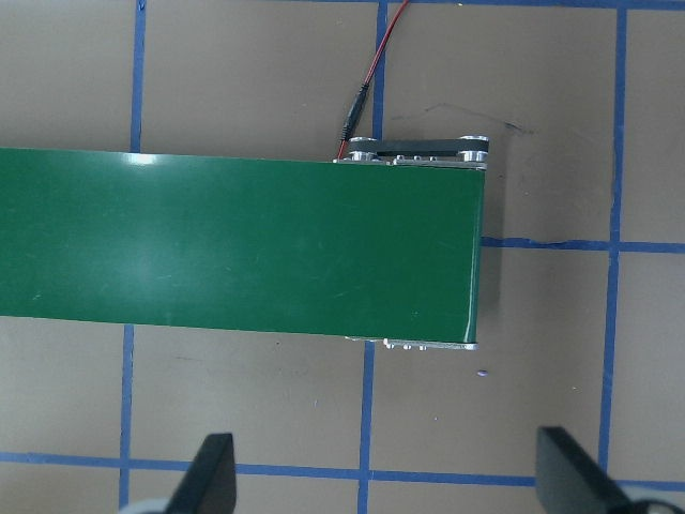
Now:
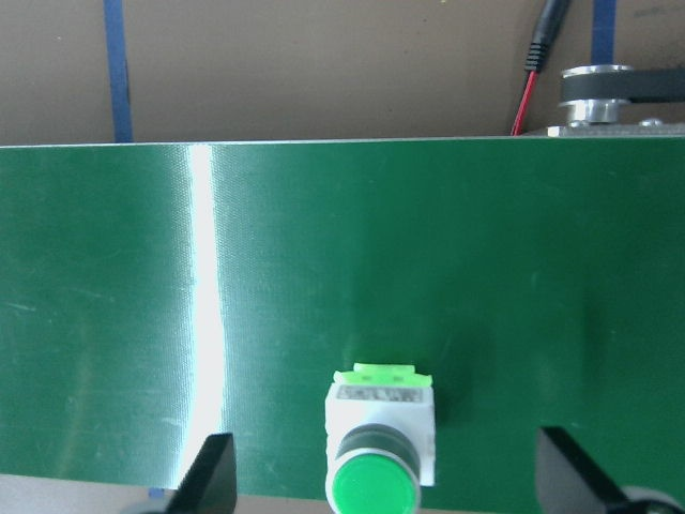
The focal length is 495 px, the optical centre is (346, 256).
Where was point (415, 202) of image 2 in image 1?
[275, 187]
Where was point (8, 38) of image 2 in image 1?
[76, 101]
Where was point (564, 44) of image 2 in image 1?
[359, 129]
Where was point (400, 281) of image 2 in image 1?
[267, 221]
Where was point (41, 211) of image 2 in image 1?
[100, 181]
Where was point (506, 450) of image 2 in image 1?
[312, 301]
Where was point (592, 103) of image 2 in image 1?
[361, 153]
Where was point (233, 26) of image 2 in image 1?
[200, 107]
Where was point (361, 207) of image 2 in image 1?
[252, 187]
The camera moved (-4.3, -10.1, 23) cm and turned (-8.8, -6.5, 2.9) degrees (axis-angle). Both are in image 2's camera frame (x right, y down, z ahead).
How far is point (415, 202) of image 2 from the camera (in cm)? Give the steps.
Match in image 1: (275, 187)
Lens distortion: small
Without the rotation = (275, 187) rotated by (8.8, 6.5, -2.9) degrees = (325, 111)
Shift in y = 111 − 202 = -91 px
Pixels from centre = 111 − 256 = -145 px
Depth = (focal length × move down − pixels from centre × move ahead) / shift = (495 × (-10.1) − (-145) × 23) / (-91) = (-4999.5 − (-3335)) / (-91) = -1664.5 / (-91) = 18.3 cm
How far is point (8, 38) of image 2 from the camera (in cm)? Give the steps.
Match in image 1: (76, 101)
Lens distortion: small
Without the rotation = (76, 101) rotated by (8.8, 6.5, -2.9) degrees = (122, 37)
Shift in x = 122 − 8 = 114 px
Pixels from centre = 122 − 346 = -224 px
Depth = (focal length × move right − pixels from centre × move ahead) / shift = (495 × (-4.3) − (-224) × 23) / 114 = (-2128.5 − (-5152)) / 114 = 3023.5 / 114 = 26.5 cm
